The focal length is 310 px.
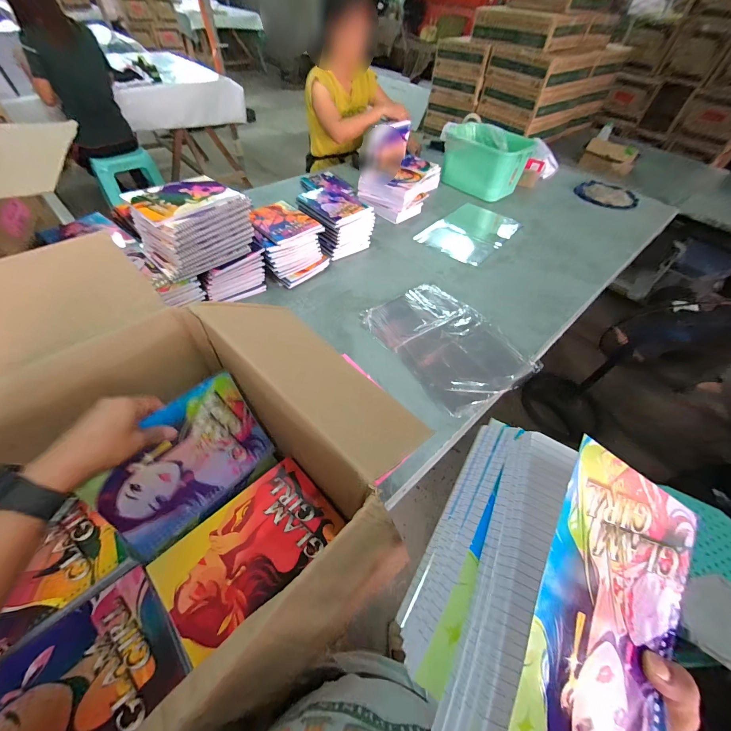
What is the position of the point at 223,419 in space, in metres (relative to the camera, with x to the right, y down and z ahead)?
(-0.201, 0.076, 0.443)

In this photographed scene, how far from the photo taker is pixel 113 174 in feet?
6.619

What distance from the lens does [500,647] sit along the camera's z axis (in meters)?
0.185

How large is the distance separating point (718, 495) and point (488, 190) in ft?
5.143

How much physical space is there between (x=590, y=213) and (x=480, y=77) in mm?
1341

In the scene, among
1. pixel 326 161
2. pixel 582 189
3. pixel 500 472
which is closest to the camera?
pixel 500 472

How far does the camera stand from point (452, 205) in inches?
49.65

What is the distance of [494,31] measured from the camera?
177.1 centimetres

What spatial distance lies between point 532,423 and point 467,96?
6.821ft

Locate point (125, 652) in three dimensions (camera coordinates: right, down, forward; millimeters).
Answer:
(-246, 294, 320)

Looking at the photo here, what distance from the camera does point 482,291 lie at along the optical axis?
94.2 centimetres

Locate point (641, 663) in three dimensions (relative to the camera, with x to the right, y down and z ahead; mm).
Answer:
(186, 201, 211)

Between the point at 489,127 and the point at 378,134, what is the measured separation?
488mm

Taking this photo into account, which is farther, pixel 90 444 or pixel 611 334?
pixel 611 334

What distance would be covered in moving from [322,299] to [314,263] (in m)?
0.126

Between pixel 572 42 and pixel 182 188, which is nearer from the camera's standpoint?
pixel 182 188

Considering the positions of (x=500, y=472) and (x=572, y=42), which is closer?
(x=500, y=472)

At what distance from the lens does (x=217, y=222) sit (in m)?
0.688

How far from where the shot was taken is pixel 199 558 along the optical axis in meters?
0.374

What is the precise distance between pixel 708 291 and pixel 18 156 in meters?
3.067

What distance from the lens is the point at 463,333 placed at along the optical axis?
804 mm

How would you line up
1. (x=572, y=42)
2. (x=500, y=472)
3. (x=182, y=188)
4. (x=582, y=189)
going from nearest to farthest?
(x=500, y=472) < (x=182, y=188) < (x=582, y=189) < (x=572, y=42)

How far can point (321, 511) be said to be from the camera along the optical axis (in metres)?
0.414
